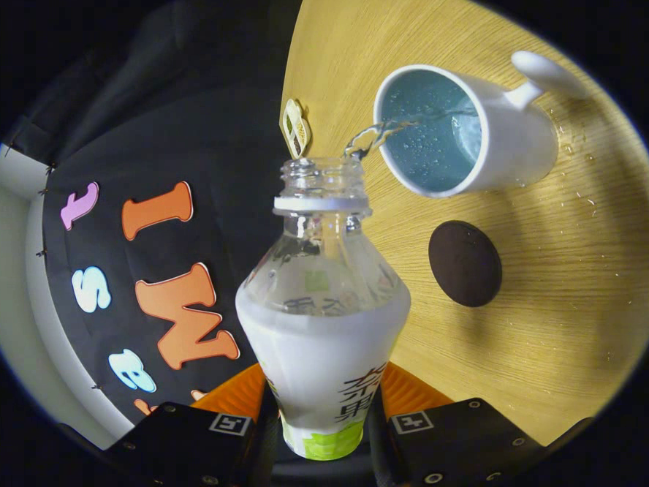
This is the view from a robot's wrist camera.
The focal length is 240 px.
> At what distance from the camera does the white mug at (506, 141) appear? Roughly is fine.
~3 inches
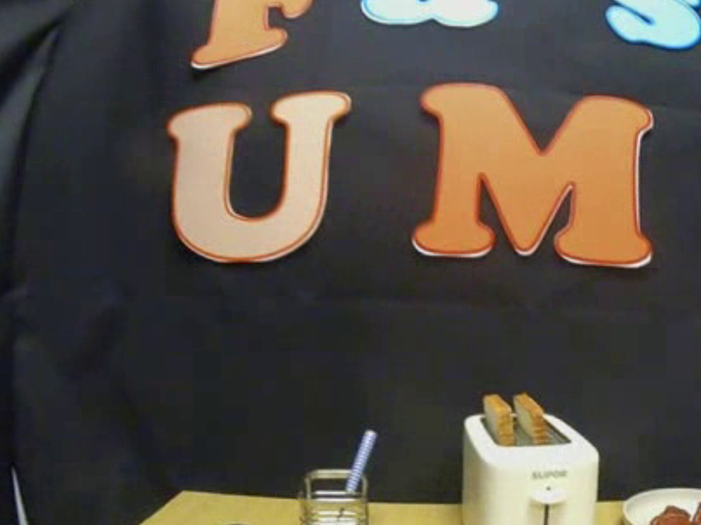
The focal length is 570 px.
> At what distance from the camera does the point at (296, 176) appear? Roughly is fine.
~33 inches
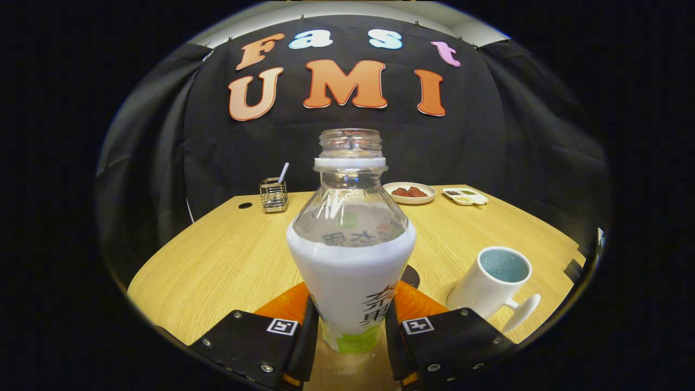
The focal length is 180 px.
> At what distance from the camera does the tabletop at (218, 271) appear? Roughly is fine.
~9 inches
